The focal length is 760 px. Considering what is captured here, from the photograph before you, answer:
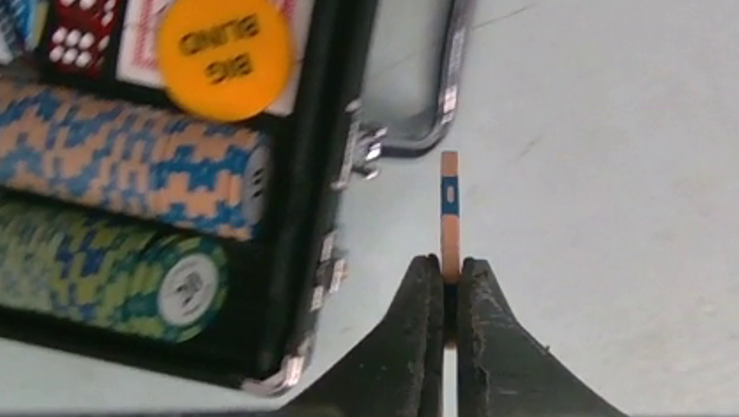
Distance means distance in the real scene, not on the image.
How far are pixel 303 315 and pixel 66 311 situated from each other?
8.3 cm

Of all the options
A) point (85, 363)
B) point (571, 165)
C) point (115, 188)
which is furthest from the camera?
point (85, 363)

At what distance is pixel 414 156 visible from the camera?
297 millimetres

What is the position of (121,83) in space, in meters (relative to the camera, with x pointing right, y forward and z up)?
(-0.089, 0.287, 0.046)

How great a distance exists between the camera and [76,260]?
0.278 metres

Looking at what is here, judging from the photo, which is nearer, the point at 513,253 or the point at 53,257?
the point at 53,257

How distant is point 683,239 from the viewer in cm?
28.9

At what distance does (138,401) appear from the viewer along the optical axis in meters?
0.334

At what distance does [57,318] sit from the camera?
0.291 m

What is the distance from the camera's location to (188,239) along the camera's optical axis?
0.943ft

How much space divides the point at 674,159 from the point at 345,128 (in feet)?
0.422

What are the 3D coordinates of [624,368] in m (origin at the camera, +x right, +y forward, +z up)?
(0.104, 0.301, -0.065)

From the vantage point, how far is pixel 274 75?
273 millimetres

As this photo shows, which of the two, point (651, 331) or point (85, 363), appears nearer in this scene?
point (651, 331)

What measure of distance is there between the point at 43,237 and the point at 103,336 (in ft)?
0.136

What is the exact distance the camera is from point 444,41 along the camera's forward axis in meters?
0.287

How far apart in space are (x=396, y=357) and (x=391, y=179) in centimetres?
21.1

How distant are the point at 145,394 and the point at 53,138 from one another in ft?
0.394

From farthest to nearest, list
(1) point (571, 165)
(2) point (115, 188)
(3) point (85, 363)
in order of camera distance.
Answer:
1. (3) point (85, 363)
2. (1) point (571, 165)
3. (2) point (115, 188)

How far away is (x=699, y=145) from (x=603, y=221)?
48mm

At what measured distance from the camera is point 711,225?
0.941 ft

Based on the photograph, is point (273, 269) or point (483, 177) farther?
point (483, 177)

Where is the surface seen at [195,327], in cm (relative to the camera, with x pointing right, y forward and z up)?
(-6.5, 29.9, -4.5)
